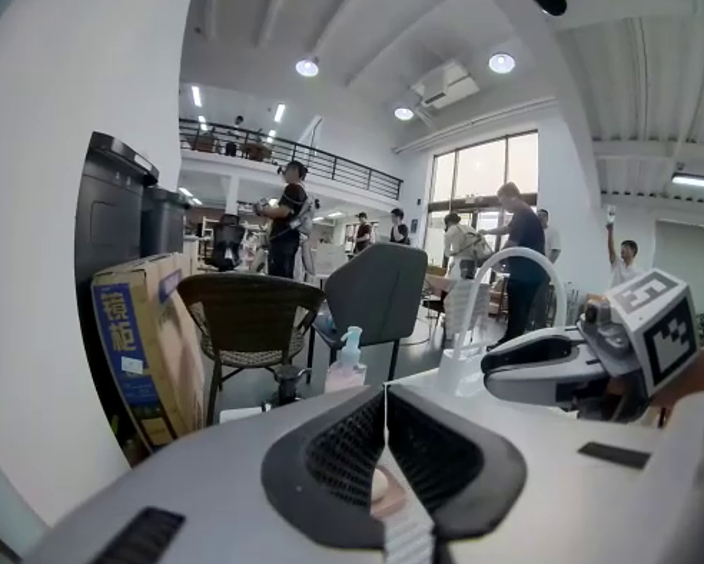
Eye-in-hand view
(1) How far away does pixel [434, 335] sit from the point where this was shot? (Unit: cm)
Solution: around 230.8 cm
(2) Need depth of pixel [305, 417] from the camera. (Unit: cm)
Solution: around 7.4 cm
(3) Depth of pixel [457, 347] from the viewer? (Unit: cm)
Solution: around 42.7 cm
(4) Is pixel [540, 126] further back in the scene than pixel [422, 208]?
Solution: no
